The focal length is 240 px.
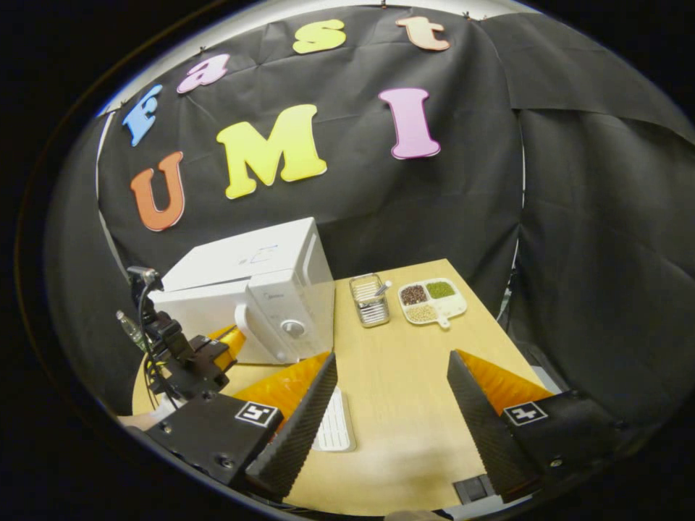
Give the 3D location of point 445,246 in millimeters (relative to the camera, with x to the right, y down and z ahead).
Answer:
(360, -61, 801)

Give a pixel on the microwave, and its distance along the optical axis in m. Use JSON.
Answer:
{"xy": [260, 297], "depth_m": 0.361}

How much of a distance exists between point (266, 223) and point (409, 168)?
528mm

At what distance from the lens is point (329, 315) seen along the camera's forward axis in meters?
0.536

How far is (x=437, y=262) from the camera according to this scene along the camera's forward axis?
737 millimetres

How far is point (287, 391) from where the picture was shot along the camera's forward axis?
0.098m

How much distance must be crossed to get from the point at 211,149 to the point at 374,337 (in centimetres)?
86.5

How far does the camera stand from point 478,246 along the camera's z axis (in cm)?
79.5

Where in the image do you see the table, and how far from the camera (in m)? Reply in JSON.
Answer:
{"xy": [397, 391], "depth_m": 0.352}

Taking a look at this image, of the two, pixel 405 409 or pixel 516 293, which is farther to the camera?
pixel 516 293

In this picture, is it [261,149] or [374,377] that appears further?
[261,149]

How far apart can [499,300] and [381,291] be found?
32.11 inches

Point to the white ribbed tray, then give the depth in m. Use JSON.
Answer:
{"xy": [334, 423], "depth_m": 0.301}

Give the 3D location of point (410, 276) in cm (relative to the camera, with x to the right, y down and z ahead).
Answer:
(19.1, 5.4, 69.2)

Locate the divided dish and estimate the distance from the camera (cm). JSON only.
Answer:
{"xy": [432, 300], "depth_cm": 54.3}

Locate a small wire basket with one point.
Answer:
(369,300)

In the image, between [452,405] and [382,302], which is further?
[382,302]

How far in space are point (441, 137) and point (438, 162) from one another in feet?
0.345

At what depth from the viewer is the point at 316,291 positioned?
0.471 metres

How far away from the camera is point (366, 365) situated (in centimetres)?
42.7

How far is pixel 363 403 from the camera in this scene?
1.126 feet

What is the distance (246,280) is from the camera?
1.222 ft
